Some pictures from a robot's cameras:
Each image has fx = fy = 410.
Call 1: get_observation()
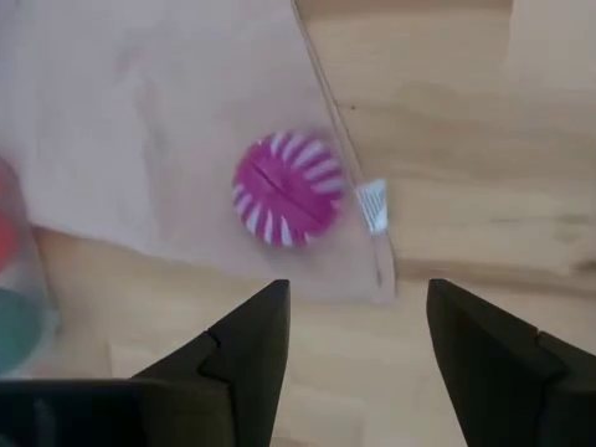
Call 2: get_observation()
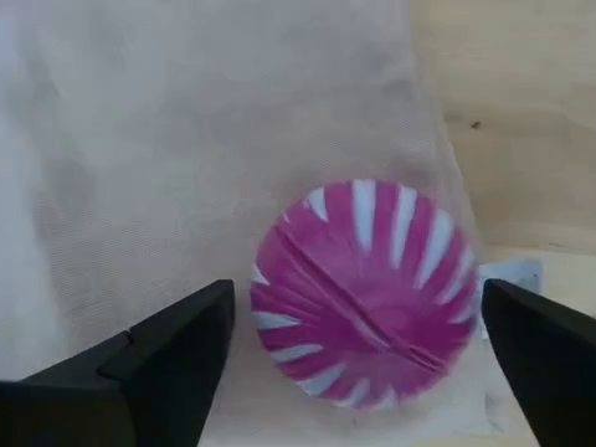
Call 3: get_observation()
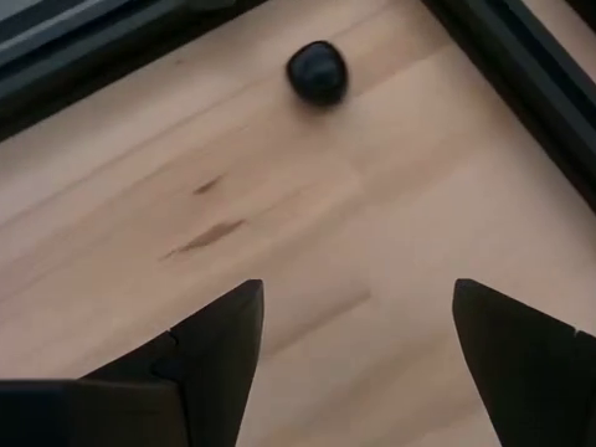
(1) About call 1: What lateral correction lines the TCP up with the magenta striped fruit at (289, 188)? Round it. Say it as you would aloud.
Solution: Left: three centimetres
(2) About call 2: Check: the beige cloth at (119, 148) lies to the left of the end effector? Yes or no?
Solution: Yes
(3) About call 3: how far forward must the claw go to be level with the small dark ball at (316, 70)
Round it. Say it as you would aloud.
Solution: Eight centimetres
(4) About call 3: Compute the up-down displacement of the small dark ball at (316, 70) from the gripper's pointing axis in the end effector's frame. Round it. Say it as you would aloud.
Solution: Up: six centimetres
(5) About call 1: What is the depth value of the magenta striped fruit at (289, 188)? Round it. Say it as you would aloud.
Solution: Nineteen centimetres
